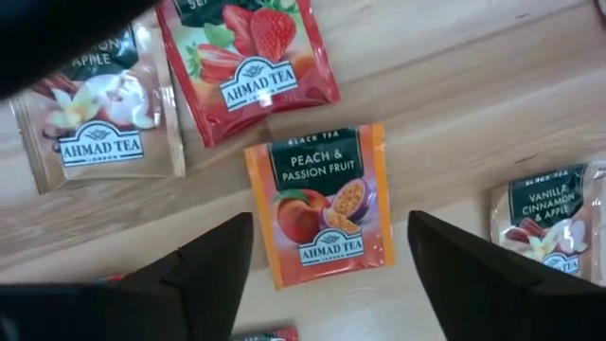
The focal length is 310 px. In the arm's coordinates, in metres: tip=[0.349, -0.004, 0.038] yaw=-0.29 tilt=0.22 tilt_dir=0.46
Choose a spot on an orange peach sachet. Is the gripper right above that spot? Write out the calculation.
Orange peach sachet: at (322, 205)
Spot straight below the gripper: (311, 195)
Offset right in the image ≈ 0.006 m
Offset up in the image ≈ -0.005 m
Image right, in the arm's axes = (cos(yaw), sin(yaw)) = (cos(-0.29), sin(-0.29)) = (0.958, -0.286)
Image up, in the arm's axes = (-sin(yaw), cos(yaw)) = (0.286, 0.958)
Move = offset right × image right + offset up × image up = 0.006 × (0.958, -0.286) + (-0.005) × (0.286, 0.958) = (0.004, -0.007) m
Target = tip + move = (0.349, -0.004) + (0.004, -0.007) = (0.353, -0.011) m
Distance to move = √(0.004² + (-0.007)²) = 0.008 m
Lined up (within 0.02 m)? 0.008 < 0.02, so yes
